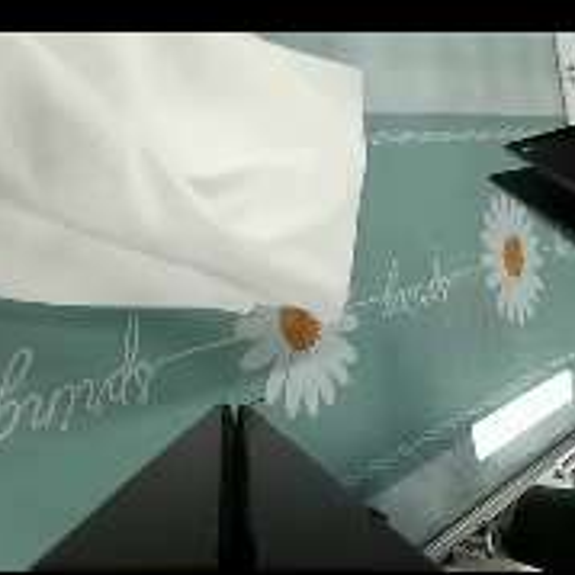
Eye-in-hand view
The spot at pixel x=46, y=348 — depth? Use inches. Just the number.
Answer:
13.7
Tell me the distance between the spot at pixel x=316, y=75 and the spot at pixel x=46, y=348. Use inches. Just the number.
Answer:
10.9
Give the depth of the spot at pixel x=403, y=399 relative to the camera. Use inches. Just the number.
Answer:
22.1
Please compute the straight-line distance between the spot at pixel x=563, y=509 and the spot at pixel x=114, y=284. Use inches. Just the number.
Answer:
16.6
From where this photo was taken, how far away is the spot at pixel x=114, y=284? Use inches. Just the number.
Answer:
15.0
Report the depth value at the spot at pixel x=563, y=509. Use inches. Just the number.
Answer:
24.1
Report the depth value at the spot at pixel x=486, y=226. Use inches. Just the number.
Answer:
27.0
